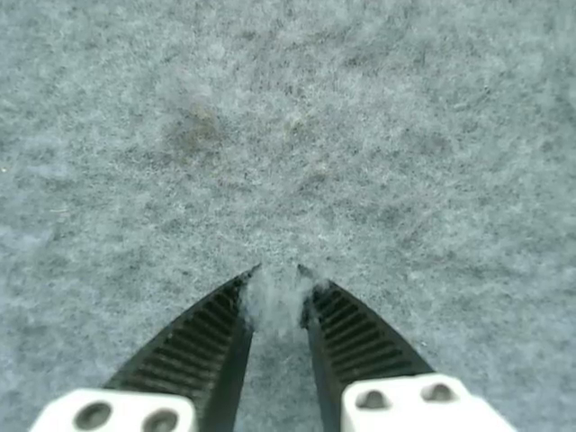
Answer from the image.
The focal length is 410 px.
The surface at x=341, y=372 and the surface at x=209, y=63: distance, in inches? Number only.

4.3

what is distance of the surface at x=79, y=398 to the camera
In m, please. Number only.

0.074

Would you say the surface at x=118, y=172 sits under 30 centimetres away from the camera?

Yep.

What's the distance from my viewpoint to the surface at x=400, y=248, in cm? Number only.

13.4

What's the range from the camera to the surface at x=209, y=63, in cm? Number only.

14.3

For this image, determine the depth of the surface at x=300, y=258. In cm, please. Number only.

13.5

